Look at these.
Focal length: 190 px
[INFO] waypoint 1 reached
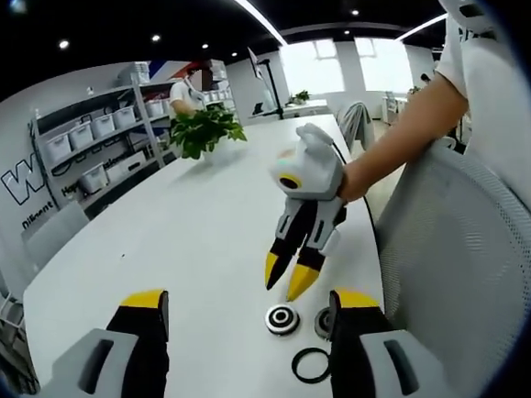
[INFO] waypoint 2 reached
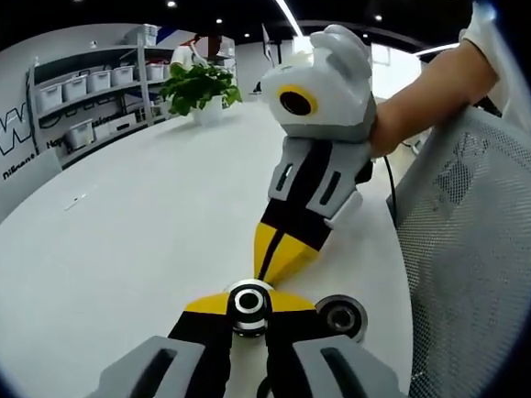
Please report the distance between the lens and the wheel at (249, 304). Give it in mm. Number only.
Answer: 117
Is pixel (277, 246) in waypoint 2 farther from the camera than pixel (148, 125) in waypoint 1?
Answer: no
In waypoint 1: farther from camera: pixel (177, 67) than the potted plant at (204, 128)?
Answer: yes
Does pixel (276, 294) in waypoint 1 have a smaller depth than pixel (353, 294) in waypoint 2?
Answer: no
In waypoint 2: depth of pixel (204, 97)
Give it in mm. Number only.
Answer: 688
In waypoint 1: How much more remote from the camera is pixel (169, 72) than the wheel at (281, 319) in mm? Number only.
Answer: 2674
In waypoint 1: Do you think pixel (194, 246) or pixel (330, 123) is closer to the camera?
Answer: pixel (194, 246)
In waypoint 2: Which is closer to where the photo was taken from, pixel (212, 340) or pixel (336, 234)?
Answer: pixel (212, 340)
